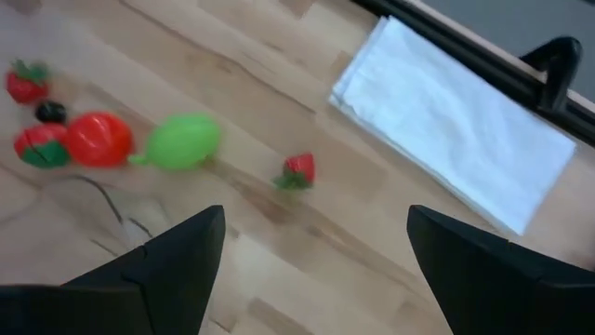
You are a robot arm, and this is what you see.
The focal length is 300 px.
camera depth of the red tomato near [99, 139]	272 millimeters
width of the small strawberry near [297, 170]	31 millimeters
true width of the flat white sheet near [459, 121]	116 millimeters
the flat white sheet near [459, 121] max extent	241 millimeters
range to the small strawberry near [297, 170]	279 millimeters
